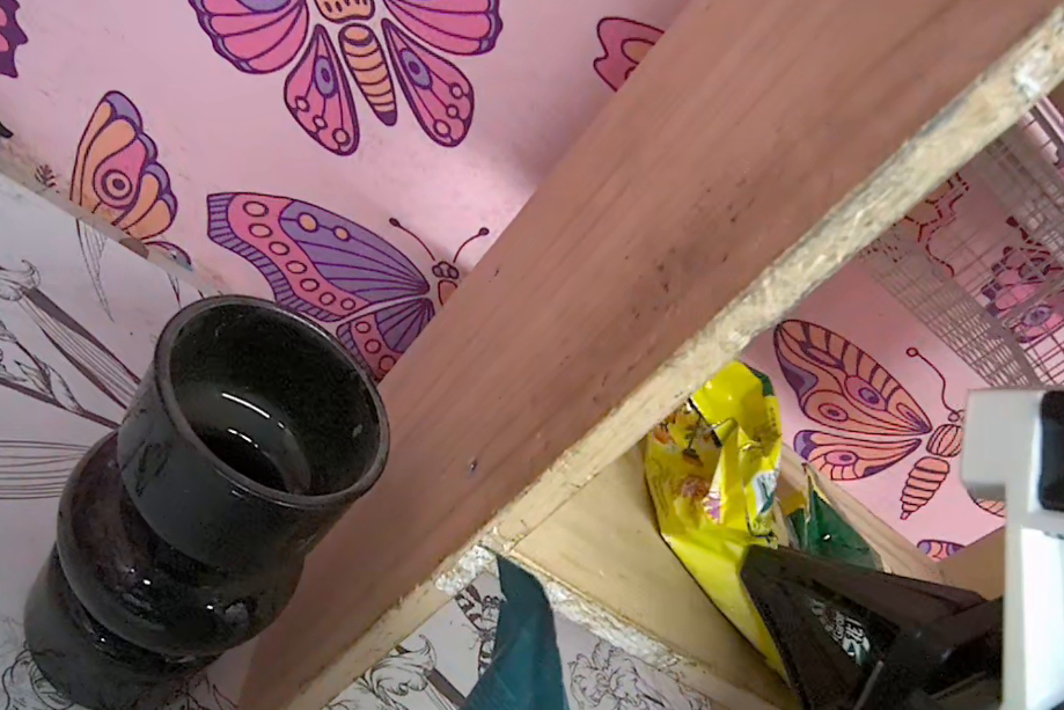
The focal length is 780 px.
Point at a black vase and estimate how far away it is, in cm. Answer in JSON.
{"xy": [205, 496], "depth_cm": 25.9}
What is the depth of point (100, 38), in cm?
47.9
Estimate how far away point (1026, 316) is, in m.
0.600
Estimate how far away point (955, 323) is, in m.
0.603
